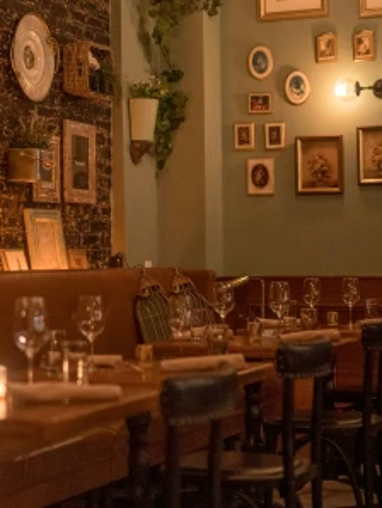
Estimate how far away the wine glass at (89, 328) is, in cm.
343.0
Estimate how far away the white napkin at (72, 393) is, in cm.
277.9
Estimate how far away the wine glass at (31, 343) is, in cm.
317.2
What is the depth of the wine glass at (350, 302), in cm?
609.2
